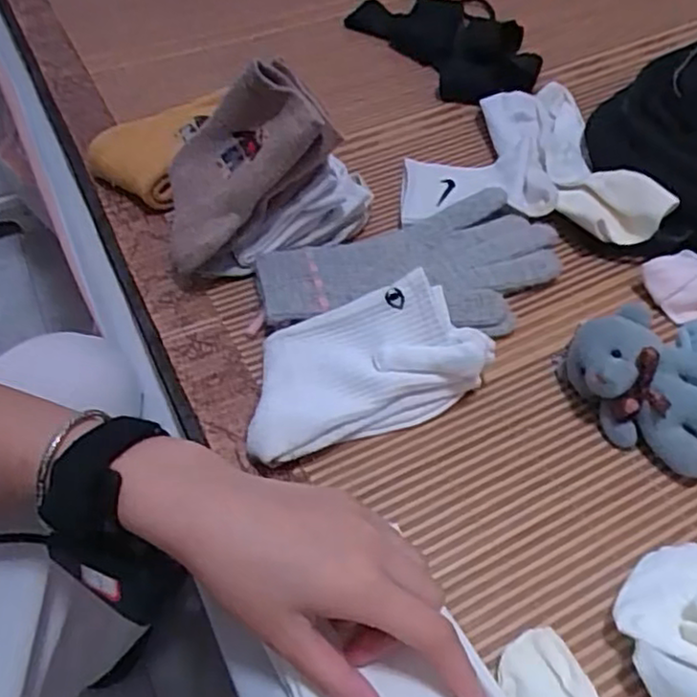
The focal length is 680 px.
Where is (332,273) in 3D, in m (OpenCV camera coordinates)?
(-0.011, -0.054, 0.489)

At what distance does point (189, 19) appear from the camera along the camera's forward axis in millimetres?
802

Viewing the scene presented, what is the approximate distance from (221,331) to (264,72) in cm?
17.9

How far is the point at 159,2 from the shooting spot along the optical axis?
84.0cm

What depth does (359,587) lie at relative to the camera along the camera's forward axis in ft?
0.973

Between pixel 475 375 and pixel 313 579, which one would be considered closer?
pixel 313 579

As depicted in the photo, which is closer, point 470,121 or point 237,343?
point 237,343

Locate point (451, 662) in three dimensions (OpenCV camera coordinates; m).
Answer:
(0.046, 0.140, 0.306)

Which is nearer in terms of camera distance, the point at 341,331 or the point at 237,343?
the point at 341,331

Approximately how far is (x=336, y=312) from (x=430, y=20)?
476mm

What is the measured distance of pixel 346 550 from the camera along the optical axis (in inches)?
12.03

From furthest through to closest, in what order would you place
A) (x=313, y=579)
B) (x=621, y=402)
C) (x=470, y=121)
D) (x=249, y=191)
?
1. (x=470, y=121)
2. (x=249, y=191)
3. (x=621, y=402)
4. (x=313, y=579)

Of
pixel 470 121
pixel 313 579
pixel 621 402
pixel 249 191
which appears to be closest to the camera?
pixel 313 579

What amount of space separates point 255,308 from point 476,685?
285 mm

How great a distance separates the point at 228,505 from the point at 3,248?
3.544 ft

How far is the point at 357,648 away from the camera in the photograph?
0.334 m

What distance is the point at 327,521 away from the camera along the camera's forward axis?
31.7cm

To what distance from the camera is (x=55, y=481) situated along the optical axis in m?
0.314

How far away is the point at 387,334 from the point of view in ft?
1.378

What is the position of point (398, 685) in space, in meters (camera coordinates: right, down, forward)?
(0.024, 0.162, 0.328)

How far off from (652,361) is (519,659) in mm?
180

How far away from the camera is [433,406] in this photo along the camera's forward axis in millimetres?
424

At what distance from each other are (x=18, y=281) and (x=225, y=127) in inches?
34.82
